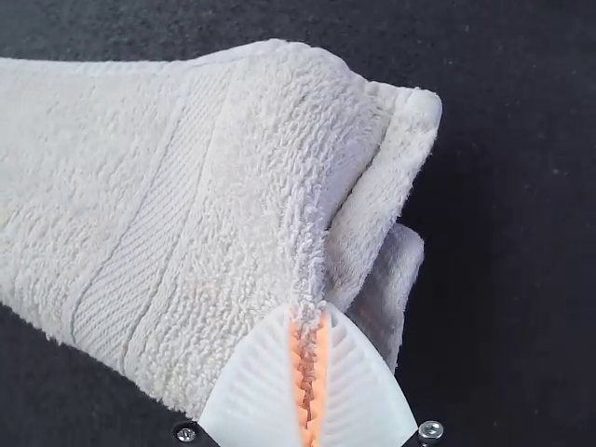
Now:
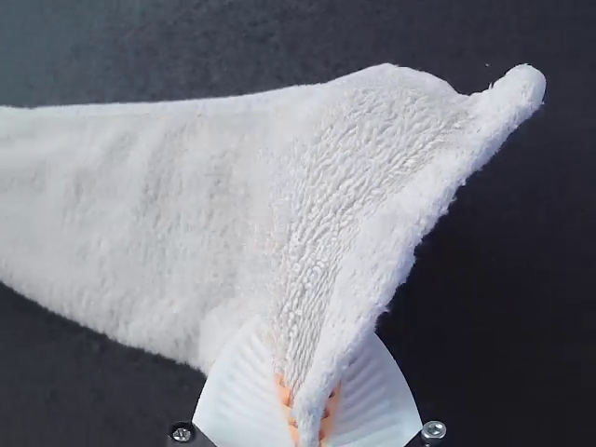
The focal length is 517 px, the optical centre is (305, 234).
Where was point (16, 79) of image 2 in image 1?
out of view
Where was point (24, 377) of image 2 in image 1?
out of view
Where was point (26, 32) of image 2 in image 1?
out of view
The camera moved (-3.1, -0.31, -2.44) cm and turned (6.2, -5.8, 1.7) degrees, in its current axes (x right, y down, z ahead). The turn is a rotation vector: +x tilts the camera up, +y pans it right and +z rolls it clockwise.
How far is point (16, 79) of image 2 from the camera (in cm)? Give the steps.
Match in image 1: out of view, so can't triangulate
Estimated depth ≈ 33.9 cm
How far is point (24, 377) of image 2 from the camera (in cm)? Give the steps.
Match in image 1: out of view, so can't triangulate
Estimated depth ≈ 24.1 cm
